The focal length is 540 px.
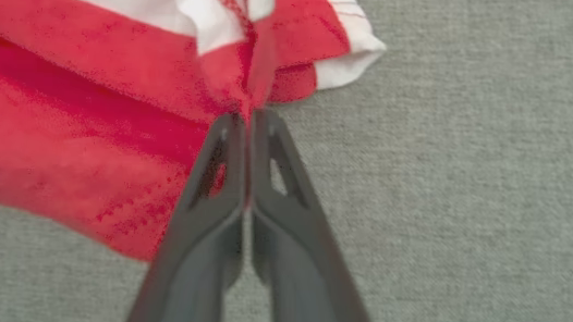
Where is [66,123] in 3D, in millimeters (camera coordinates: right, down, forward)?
(-52, -8, 123)

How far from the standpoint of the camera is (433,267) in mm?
165

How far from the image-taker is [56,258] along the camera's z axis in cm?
16.3

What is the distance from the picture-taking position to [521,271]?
0.166 meters

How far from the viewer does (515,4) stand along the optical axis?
0.174m

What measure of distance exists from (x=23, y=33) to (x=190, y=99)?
39 mm

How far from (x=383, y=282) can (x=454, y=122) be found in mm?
52

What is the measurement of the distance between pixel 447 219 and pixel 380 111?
3.6 cm

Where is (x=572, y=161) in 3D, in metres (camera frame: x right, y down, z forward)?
(0.084, 0.000, 0.169)

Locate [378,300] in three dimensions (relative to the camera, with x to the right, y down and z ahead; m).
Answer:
(0.026, 0.039, 0.163)

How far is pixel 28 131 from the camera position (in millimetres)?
120

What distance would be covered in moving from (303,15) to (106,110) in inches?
2.32

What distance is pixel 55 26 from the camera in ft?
0.358

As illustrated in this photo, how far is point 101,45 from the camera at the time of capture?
0.366 ft

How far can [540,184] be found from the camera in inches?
6.62

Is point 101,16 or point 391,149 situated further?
point 391,149

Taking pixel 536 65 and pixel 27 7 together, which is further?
pixel 536 65

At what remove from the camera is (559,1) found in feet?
0.573
